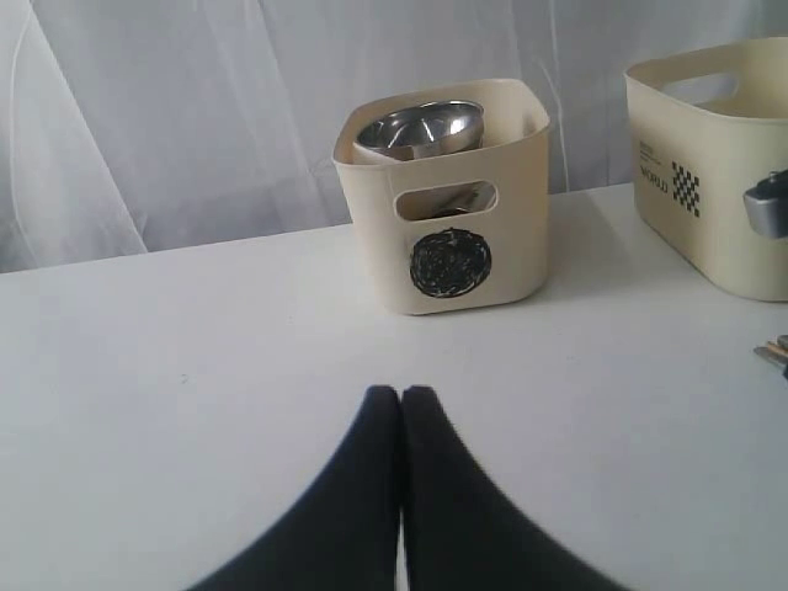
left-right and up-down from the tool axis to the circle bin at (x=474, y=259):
Right by 2.5 inches, down by 3.6 inches
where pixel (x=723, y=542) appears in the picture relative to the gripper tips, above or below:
Below
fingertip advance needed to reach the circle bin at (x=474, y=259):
14.0 inches
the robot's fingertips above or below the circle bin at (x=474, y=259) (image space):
Below
